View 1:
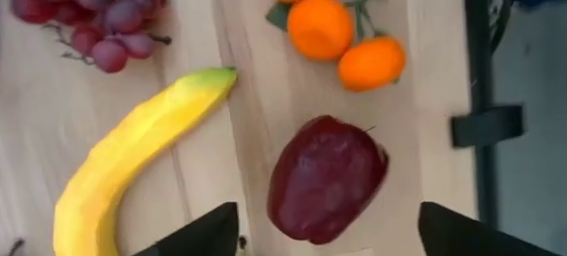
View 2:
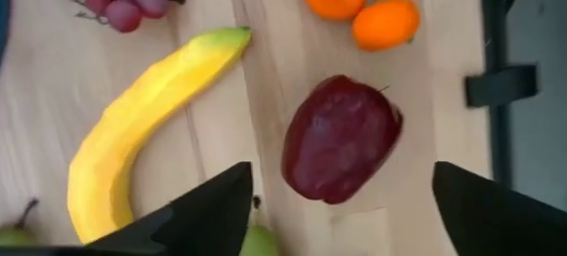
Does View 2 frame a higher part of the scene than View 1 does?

no

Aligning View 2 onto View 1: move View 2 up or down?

down

